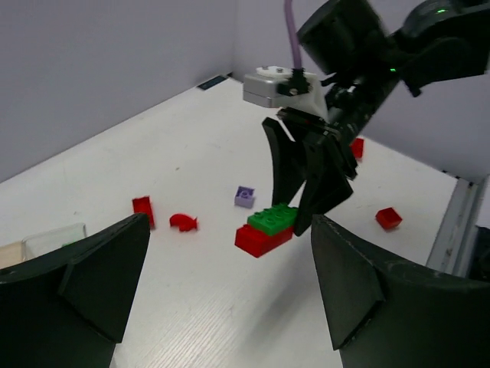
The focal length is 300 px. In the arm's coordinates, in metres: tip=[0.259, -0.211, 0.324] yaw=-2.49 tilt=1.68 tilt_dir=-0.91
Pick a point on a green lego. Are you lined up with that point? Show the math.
Green lego: pixel (276, 218)
Where the gripper would land if lowered straight down: below the image
Error right in the image ≈ 0.055 m
Error up in the image ≈ 0.113 m
Image right, in the arm's axes = (cos(yaw), sin(yaw)) = (cos(-2.49), sin(-2.49)) = (-0.795, -0.606)
Image up, in the arm's axes = (-sin(yaw), cos(yaw)) = (0.606, -0.795)
Move = error right · image right + error up · image up = 0.055 · (-0.795, -0.606) + 0.113 · (0.606, -0.795) = (0.025, -0.123) m
Goal = tip + move = (0.259, -0.211) + (0.025, -0.123) = (0.284, -0.334) m
Length of the move = √(0.025² + (-0.123)²) = 0.126 m
Lined up (within 0.02 m)? 0.126 ≥ 0.02, so no
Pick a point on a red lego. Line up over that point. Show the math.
Red lego: pixel (250, 239)
Where the gripper would land if lowered straight down: below the image
Error right in the image ≈ 0.025 m
Error up in the image ≈ 0.083 m
Image right, in the arm's axes = (cos(yaw), sin(yaw)) = (cos(-2.49), sin(-2.49)) = (-0.795, -0.606)
Image up, in the arm's axes = (-sin(yaw), cos(yaw)) = (0.606, -0.795)
Move = error right · image right + error up · image up = 0.025 · (-0.795, -0.606) + 0.083 · (0.606, -0.795) = (0.030, -0.081) m
Goal = tip + move = (0.259, -0.211) + (0.030, -0.081) = (0.289, -0.292) m
Length of the move = √(0.030² + (-0.081)²) = 0.086 m
Lined up to begin with (within 0.02 m)? 0.086 ≥ 0.02, so no
